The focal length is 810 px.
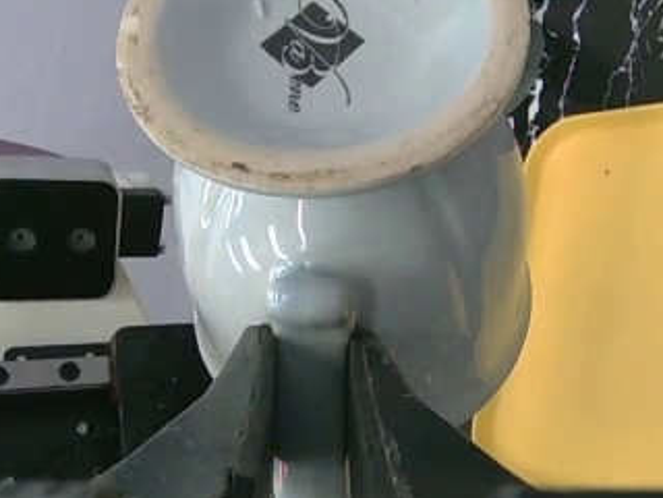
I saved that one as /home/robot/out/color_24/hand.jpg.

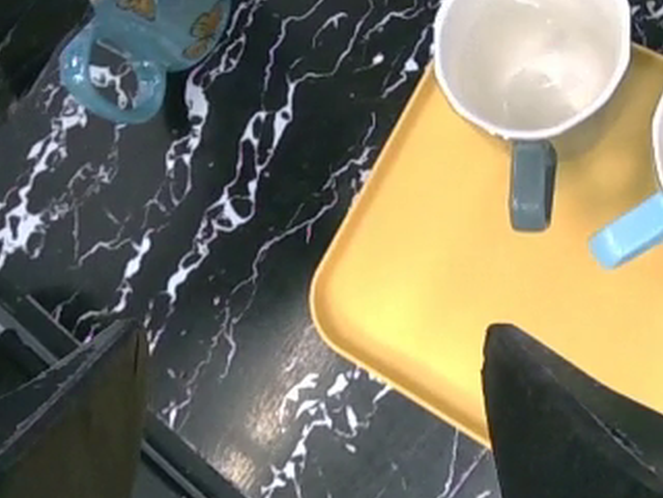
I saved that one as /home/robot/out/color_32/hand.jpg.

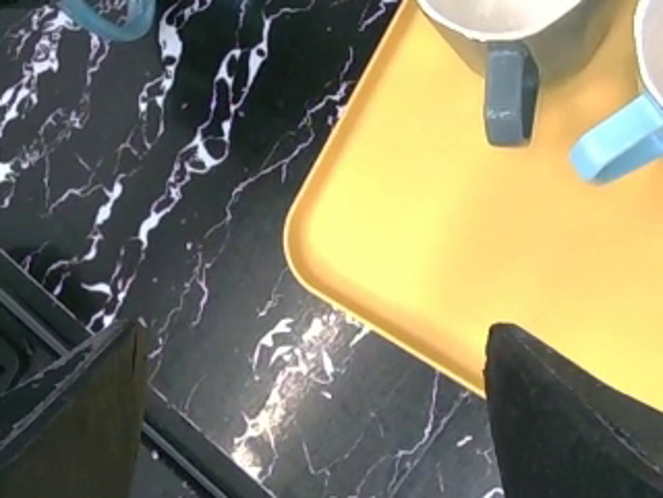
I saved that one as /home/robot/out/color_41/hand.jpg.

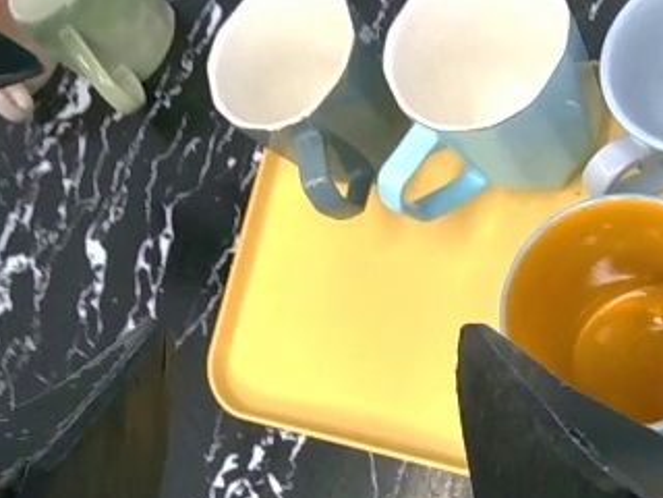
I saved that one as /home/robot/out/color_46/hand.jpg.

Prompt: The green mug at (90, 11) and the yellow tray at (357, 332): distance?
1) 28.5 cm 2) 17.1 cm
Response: 1)

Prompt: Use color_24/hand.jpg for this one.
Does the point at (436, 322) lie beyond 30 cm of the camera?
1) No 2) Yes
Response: 1)

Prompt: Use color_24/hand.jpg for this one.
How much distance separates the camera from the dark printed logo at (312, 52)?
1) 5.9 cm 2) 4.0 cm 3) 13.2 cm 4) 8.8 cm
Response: 3)

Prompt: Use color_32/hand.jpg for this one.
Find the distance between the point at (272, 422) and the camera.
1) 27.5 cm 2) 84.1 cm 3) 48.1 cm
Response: 3)

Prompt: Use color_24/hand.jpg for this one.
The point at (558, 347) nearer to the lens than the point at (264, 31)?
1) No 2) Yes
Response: 1)

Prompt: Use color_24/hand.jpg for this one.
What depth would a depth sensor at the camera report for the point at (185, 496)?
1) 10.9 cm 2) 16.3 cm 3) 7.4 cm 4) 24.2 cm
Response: 3)

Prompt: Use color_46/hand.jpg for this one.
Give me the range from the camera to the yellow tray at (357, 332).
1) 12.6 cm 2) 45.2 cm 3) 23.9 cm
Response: 2)

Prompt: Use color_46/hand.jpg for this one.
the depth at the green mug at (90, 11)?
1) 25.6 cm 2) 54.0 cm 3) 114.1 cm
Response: 2)

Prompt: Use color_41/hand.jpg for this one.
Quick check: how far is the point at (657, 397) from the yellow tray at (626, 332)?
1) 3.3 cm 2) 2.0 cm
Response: 1)

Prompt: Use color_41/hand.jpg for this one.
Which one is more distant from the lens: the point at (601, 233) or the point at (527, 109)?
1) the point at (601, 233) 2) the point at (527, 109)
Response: 1)

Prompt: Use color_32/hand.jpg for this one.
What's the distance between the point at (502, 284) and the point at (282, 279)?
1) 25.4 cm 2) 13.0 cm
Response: 2)

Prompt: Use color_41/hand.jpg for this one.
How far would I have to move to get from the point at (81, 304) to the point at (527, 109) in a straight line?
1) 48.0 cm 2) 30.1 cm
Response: 2)

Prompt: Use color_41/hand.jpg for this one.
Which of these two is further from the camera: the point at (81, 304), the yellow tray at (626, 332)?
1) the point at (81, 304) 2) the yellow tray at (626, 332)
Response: 1)

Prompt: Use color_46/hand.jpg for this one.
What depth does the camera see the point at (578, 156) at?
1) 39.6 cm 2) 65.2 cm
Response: 1)

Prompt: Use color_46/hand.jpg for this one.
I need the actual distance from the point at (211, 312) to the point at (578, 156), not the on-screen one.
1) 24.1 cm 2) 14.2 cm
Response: 1)

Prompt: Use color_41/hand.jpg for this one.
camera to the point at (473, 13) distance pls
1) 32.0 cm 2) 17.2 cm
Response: 1)

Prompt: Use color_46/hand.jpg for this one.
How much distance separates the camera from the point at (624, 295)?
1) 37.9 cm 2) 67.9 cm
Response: 1)

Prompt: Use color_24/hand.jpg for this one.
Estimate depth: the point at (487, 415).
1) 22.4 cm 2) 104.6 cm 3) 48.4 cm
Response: 3)

